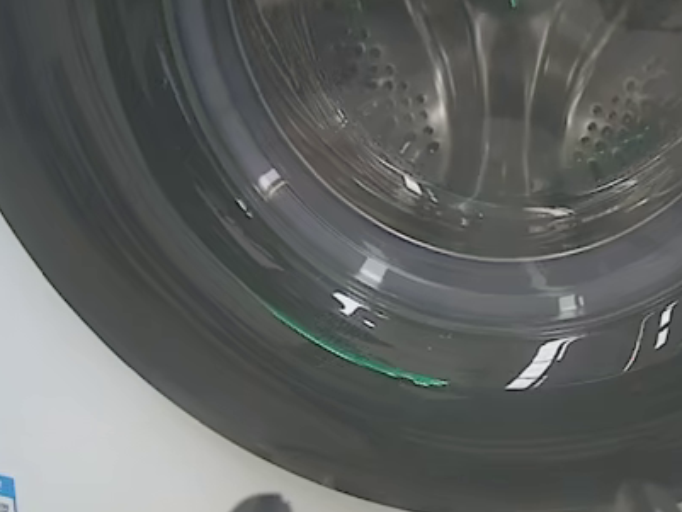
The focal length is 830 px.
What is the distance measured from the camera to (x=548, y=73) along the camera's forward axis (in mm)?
420

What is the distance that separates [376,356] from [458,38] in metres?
0.158

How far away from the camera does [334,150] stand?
1.472 ft

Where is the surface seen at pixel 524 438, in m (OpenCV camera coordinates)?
(0.093, 0.093, 0.415)

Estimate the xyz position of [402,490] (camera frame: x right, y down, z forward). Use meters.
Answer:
(0.031, 0.125, 0.434)

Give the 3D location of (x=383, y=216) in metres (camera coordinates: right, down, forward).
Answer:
(0.023, -0.019, 0.458)

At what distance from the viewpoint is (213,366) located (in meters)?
0.437

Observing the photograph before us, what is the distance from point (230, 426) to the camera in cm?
44.5

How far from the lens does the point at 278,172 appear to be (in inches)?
17.67

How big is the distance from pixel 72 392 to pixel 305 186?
0.595 ft

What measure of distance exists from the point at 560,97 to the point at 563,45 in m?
0.025

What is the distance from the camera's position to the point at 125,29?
1.332 feet

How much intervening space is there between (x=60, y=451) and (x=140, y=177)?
0.639ft

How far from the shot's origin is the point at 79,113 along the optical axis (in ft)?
1.347

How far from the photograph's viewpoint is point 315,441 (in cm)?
43.7

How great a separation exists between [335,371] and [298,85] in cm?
14.0

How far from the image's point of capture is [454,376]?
42.1cm
